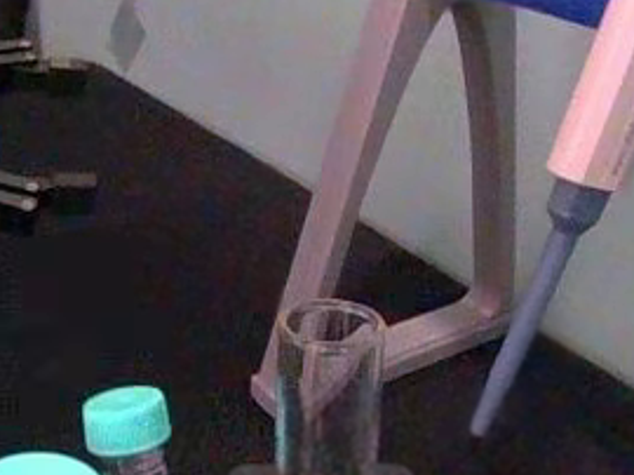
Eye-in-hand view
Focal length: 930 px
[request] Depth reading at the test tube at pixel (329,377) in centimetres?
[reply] 13.6
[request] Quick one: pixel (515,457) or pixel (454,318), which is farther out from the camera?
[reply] pixel (454,318)
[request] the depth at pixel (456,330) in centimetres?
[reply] 50.2
